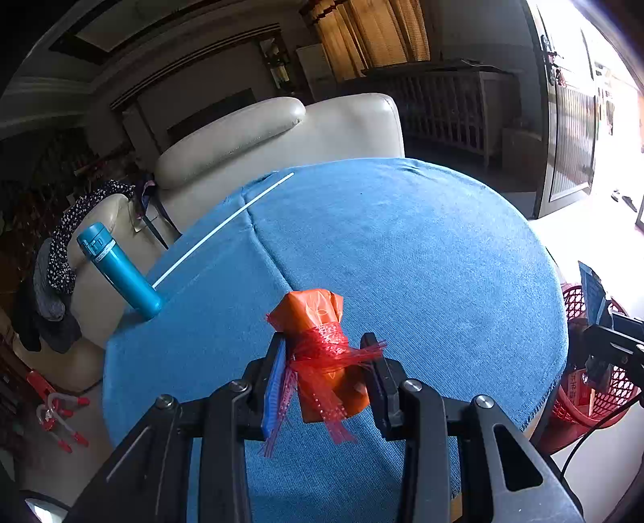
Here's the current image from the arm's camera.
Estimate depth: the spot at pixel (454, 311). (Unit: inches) approximately 9.9 inches
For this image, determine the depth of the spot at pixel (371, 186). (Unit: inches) approximately 20.3 inches
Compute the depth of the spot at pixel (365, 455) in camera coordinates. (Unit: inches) approximately 6.9 inches
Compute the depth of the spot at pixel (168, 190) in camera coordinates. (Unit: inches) approximately 25.6 inches
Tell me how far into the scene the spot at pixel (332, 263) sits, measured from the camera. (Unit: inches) approximately 14.5 inches
